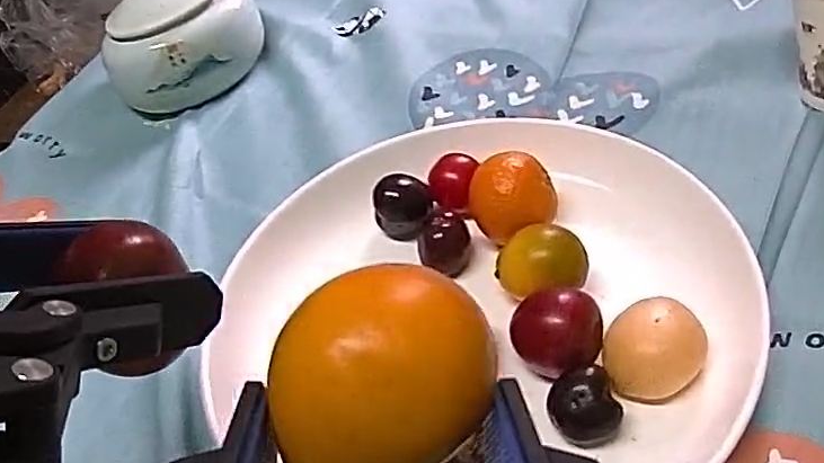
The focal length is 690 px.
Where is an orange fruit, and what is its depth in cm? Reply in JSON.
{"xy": [384, 356], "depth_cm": 10.4}
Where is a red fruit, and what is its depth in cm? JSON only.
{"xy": [554, 331], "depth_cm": 27.1}
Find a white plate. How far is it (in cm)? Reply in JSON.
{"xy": [654, 229], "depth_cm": 32.6}
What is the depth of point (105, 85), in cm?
59.3
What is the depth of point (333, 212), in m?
0.379
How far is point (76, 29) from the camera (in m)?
1.109
